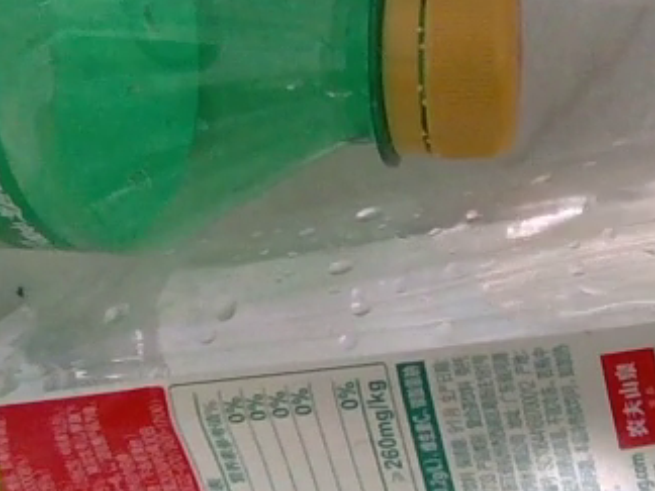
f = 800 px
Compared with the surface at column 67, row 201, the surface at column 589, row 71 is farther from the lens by 2.7 centimetres.
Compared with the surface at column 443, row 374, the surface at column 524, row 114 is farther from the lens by 4.6 centimetres.
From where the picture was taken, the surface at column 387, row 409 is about 9.7 centimetres away.
